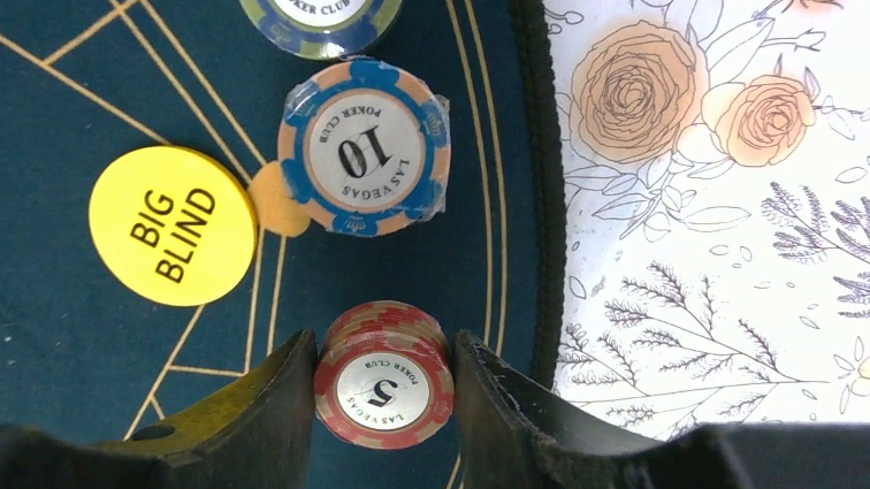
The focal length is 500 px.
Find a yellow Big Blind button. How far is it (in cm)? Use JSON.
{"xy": [173, 219], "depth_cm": 14.9}
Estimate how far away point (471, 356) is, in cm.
11.7
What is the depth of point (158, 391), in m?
0.178
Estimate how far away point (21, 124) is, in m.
0.145
